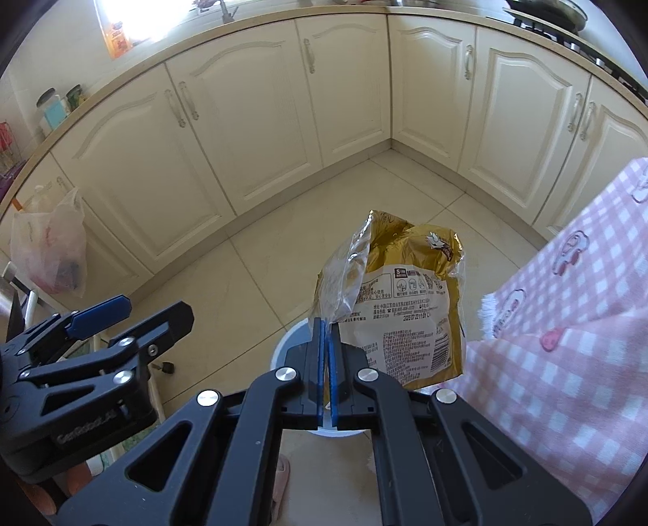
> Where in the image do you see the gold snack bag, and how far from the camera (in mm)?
[399, 308], 128 millimeters
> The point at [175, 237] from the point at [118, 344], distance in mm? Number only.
925
